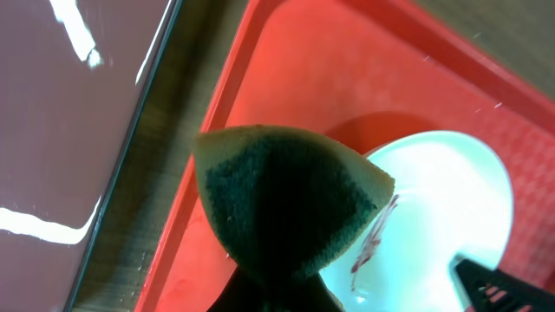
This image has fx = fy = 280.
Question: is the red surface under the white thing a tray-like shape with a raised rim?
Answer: Yes, it has a raised edge along its sides.

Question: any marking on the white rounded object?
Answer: It has a dark reddish-brown smudgy mark near its left side.

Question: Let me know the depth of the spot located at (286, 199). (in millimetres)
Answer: The distance between the lens and the spot located at (286, 199) is 74 mm.

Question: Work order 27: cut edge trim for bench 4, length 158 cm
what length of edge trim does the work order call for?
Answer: 158 cm

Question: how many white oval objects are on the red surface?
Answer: Just one.

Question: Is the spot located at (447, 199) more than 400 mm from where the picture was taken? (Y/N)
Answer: N

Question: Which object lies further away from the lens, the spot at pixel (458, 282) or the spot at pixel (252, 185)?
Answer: Of the pair the spot at pixel (458, 282) and the spot at pixel (252, 185), the one farther out is the spot at pixel (458, 282).

